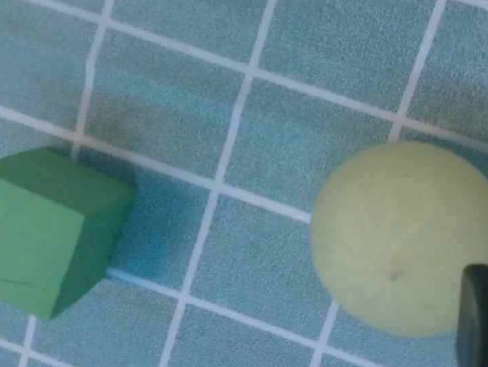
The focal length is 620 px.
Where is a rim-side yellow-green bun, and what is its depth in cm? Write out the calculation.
Location: (409, 220)
Endpoints: (344, 309), (467, 161)
Apparent span = √((467 - 344)² + (309 - 161)²) = 192 px
Actual span ≈ 5.1 cm
Depth = focal length × actual span / apparent span = 620 × 5.1 / 192 = 16.5 cm
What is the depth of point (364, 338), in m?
0.200
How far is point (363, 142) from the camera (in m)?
0.189
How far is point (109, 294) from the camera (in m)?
0.210
